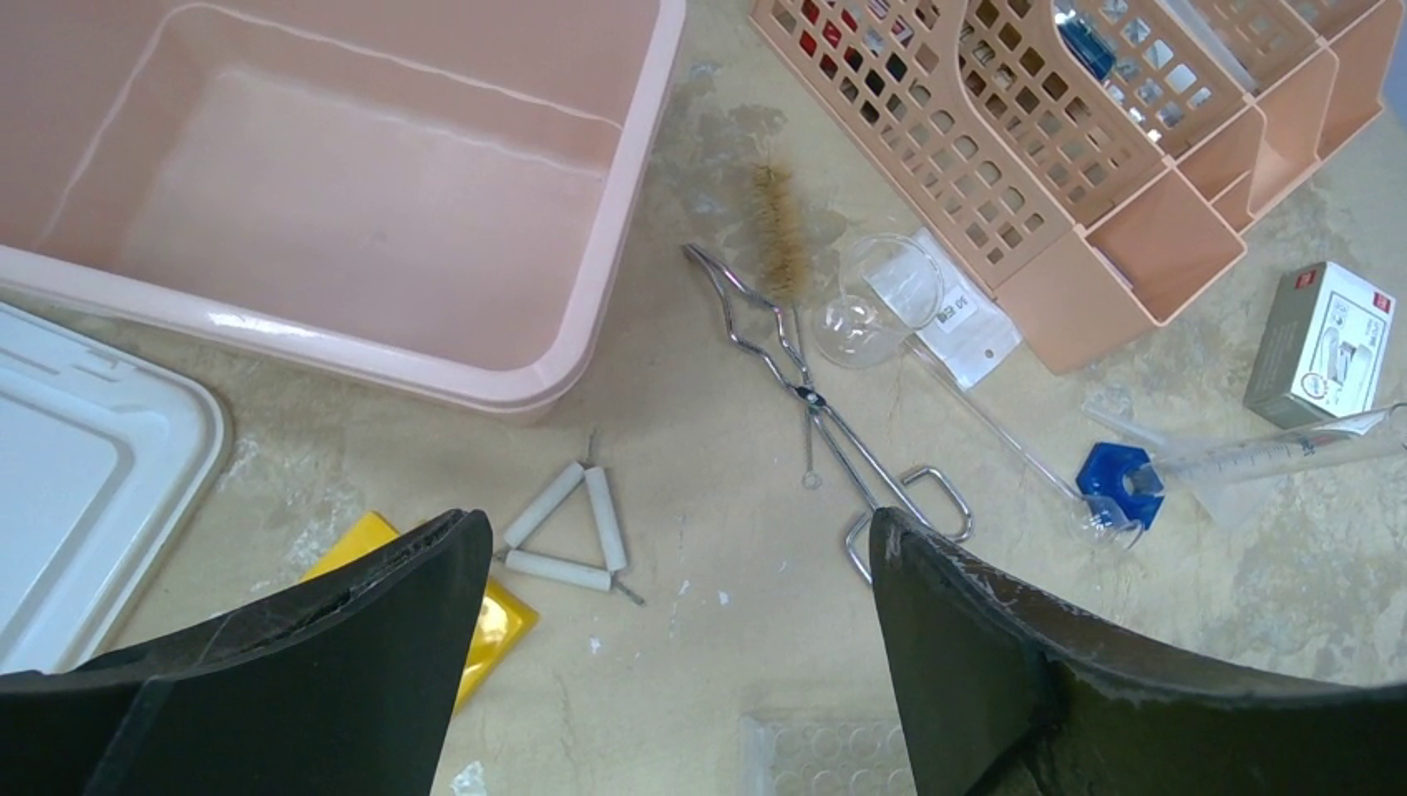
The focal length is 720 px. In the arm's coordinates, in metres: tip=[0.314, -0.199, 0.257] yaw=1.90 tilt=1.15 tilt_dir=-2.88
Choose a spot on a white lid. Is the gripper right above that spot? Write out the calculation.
White lid: pixel (110, 423)
Where the gripper would land: (630, 593)
Error right in the picture ≈ -0.258 m
Error up in the picture ≈ 0.077 m
Picture right, in the arm's axes = (cos(yaw), sin(yaw)) = (cos(1.90), sin(1.90)) = (-0.323, 0.946)
Picture up, in the arm's axes = (-sin(yaw), cos(yaw)) = (-0.946, -0.323)
Move = error right × picture right + error up × picture up = -0.258 × (-0.323, 0.946) + 0.077 × (-0.946, -0.323) = (0.010, -0.269) m
Target = tip + move = (0.314, -0.199) + (0.010, -0.269) = (0.324, -0.468) m
Distance to move = √(0.010² + (-0.269)²) = 0.269 m
Lined up (within 0.02 m)? 0.269 ≥ 0.02, so no
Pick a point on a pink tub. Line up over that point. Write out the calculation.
Pink tub: pixel (319, 181)
Where the gripper would land: (630, 593)
Error right in the picture ≈ -0.186 m
Error up in the picture ≈ 0.224 m
Picture right, in the arm's axes = (cos(yaw), sin(yaw)) = (cos(1.90), sin(1.90)) = (-0.323, 0.946)
Picture up, in the arm's axes = (-sin(yaw), cos(yaw)) = (-0.946, -0.323)
Move = error right × picture right + error up × picture up = -0.186 × (-0.323, 0.946) + 0.224 × (-0.946, -0.323) = (-0.152, -0.248) m
Target = tip + move = (0.314, -0.199) + (-0.152, -0.248) = (0.162, -0.447) m
Distance to move = √((-0.152)² + (-0.248)²) = 0.291 m
Lined up before moving (within 0.02 m)? 0.291 ≥ 0.02, so no
